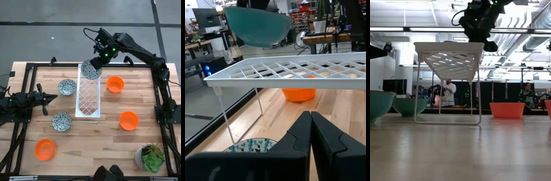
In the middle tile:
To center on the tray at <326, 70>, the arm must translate right.
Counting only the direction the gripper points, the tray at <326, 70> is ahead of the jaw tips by 156 millimeters.
